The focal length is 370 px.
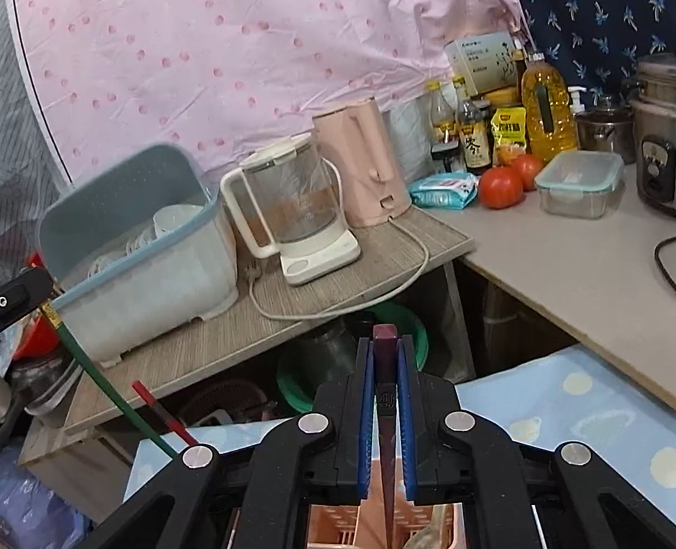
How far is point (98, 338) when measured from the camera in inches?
22.98

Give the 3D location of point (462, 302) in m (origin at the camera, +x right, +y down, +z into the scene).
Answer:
(0.294, 0.069, 0.851)

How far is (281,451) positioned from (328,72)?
861 millimetres

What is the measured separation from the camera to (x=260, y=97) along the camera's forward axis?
29.60 inches

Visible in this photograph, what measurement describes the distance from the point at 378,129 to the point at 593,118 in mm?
507

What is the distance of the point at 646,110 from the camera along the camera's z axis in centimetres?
38.5

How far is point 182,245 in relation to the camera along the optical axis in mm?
559

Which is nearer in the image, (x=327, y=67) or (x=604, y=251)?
(x=604, y=251)

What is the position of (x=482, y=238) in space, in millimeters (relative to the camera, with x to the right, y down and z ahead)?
(248, -61, 611)

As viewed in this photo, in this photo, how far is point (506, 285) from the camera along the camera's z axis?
0.492 m

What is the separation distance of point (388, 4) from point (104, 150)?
0.758 m

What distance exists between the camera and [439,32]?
82.9 cm

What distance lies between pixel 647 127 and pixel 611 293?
0.286 meters

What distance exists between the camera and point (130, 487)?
0.445 m

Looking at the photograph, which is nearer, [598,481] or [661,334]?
[598,481]

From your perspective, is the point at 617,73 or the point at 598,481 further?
the point at 617,73

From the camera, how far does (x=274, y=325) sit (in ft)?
1.852
